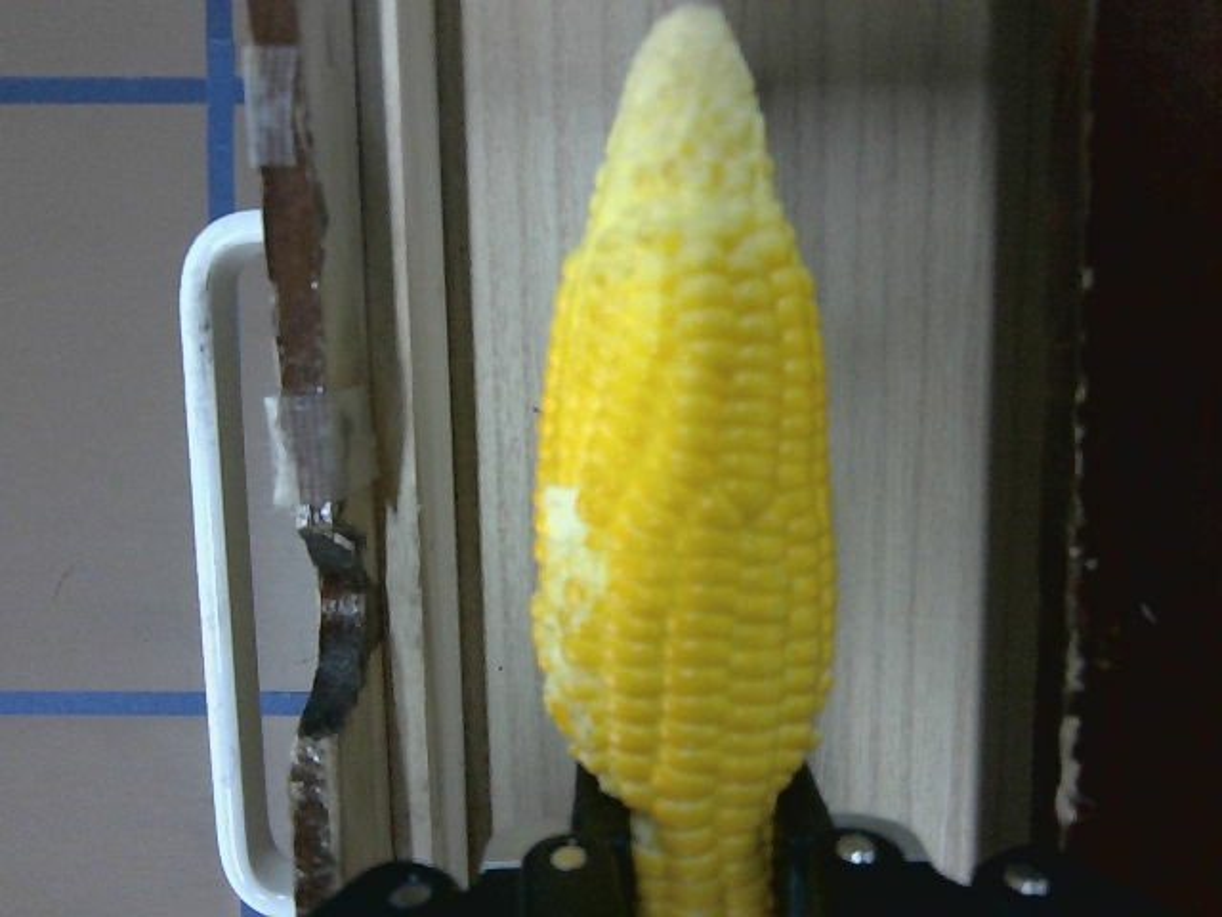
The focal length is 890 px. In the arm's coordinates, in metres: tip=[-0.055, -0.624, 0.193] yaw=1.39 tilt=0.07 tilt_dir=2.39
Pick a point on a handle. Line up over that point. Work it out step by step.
Handle: at (226, 247)
Spot straight below the gripper: (654, 663)
Error right in the image ≈ -0.096 m
Error up in the image ≈ 0.106 m
Image right, in the arm's axes = (cos(yaw), sin(yaw)) = (cos(1.39), sin(1.39)) = (0.180, 0.984)
Image up, in the arm's axes = (-sin(yaw), cos(yaw)) = (-0.984, 0.180)
Move = error right × image right + error up × image up = -0.096 × (0.180, 0.984) + 0.106 × (-0.984, 0.180) = (-0.122, -0.075) m
Goal = tip + move = (-0.055, -0.624) + (-0.122, -0.075) = (-0.177, -0.699) m
Length of the move = √((-0.122)² + (-0.075)²) = 0.143 m
Lined up to begin with (within 0.02 m)? 0.143 ≥ 0.02, so no
